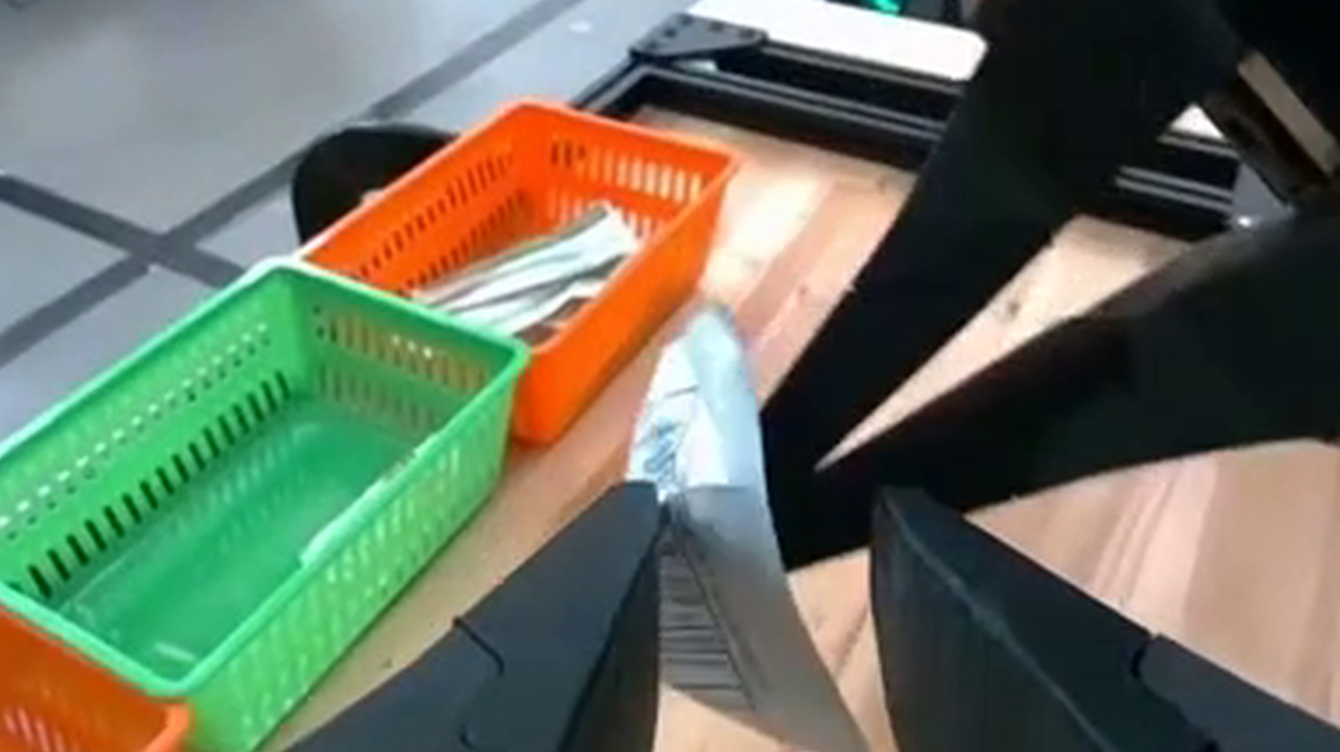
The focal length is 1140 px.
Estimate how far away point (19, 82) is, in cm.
256.8
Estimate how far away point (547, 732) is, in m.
0.062
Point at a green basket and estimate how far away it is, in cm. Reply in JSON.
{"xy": [201, 522], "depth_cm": 37.6}
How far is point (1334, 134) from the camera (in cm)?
10.8
